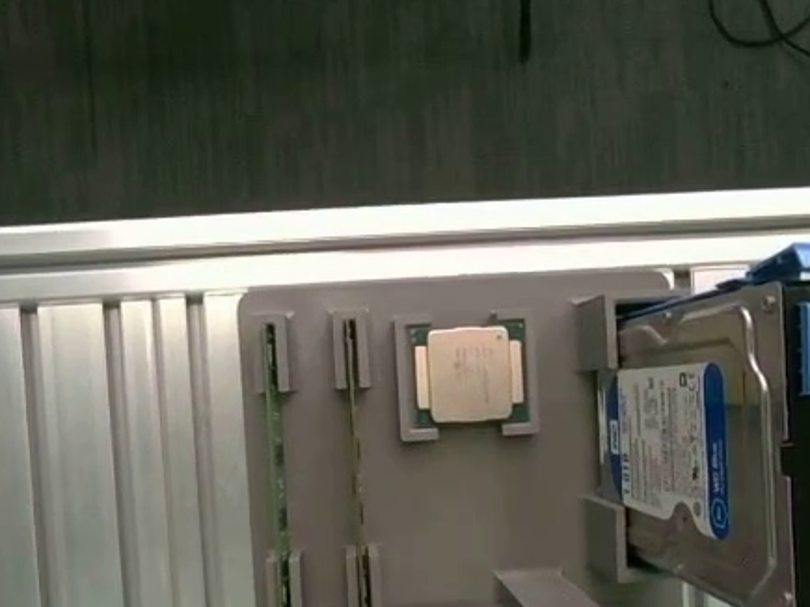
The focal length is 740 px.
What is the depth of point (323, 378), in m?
0.348
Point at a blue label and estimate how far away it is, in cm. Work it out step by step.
Location: (714, 382)
Edges: (713, 365), (720, 538)
Apparent size = sqrt((720 - 713)**2 + (538 - 365)**2) = 173 px
Physical size ~ 5.7 cm
Depth = focal length * physical size / apparent size = 740 * 5.7 / 173 = 24.4 cm
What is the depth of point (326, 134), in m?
1.187
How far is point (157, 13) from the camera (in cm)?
117.1
